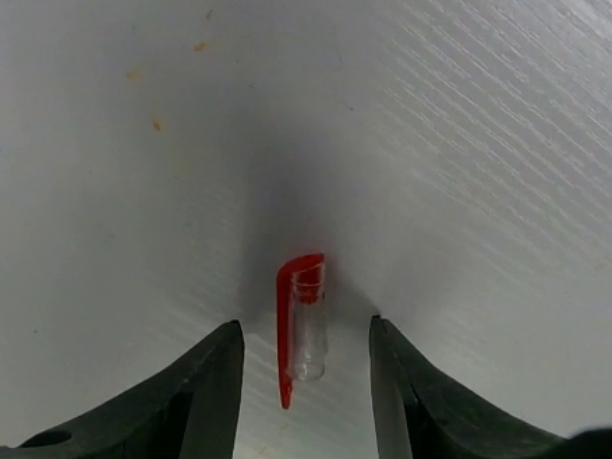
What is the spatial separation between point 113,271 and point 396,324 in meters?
0.079

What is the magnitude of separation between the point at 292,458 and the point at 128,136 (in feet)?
0.360

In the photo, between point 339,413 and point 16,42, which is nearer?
point 16,42

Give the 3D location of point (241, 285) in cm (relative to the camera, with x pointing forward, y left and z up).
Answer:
(15.0, 1.7, -1.5)

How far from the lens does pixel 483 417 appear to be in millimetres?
79

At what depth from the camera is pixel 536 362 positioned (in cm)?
14.7

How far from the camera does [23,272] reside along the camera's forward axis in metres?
0.157

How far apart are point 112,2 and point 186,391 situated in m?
0.087

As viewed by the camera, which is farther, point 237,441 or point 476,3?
point 237,441

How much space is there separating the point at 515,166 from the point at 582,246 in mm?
27

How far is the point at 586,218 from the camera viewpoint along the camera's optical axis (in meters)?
0.130

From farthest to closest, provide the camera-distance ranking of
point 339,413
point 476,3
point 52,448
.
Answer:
point 339,413
point 476,3
point 52,448

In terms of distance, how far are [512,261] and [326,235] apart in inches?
1.86

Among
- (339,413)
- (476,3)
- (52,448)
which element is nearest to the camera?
(52,448)

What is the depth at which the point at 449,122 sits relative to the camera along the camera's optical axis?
0.125 meters

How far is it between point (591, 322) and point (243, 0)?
11.7 cm

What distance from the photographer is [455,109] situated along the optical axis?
0.408 feet

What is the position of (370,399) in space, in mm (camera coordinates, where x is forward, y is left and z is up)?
(160, -19, -50)

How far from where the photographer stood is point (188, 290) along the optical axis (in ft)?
0.501

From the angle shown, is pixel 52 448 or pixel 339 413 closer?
pixel 52 448

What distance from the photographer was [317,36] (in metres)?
0.122

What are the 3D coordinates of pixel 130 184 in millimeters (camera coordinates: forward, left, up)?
(142, 44, 11)

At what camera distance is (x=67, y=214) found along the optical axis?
0.485 feet
